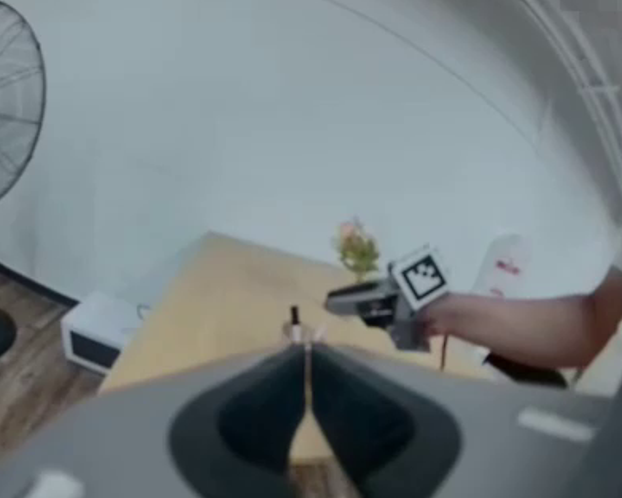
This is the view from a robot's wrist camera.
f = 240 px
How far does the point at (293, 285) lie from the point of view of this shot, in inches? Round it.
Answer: Maybe 34 inches.
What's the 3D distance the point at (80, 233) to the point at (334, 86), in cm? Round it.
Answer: Roughly 158 centimeters in a straight line.
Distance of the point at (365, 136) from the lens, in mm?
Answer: 1180 millimeters, roughly.
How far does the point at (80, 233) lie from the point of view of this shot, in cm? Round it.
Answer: Close to 99 centimeters.
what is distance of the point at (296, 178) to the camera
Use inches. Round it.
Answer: Roughly 46 inches.
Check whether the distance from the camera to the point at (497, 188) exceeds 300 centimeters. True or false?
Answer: false
